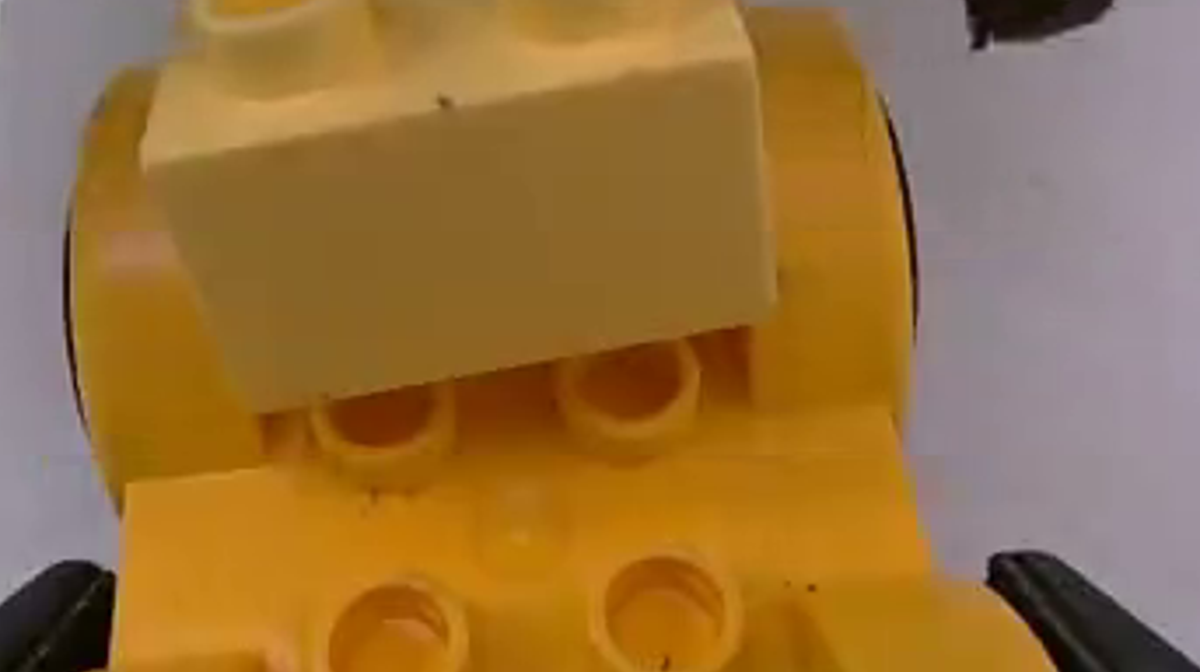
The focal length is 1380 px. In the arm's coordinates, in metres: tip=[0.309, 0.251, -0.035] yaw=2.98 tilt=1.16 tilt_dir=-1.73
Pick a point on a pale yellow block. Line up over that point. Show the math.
Pale yellow block: pixel (488, 243)
Spot straight below the gripper: (566, 638)
Error right in the image ≈ -0.004 m
Error up in the image ≈ 0.012 m
Image right, in the arm's axes = (cos(yaw), sin(yaw)) = (cos(2.98), sin(2.98)) = (-0.987, 0.161)
Image up, in the arm's axes = (-sin(yaw), cos(yaw)) = (-0.161, -0.987)
Move = error right × image right + error up × image up = -0.004 × (-0.987, 0.161) + 0.012 × (-0.161, -0.987) = (0.002, -0.012) m
Target = tip + move = (0.309, 0.251) + (0.002, -0.012) = (0.311, 0.239) m
Length of the move = √(0.002² + (-0.012)²) = 0.012 m
Lined up to begin with (within 0.02 m)? 0.012 < 0.02, so yes
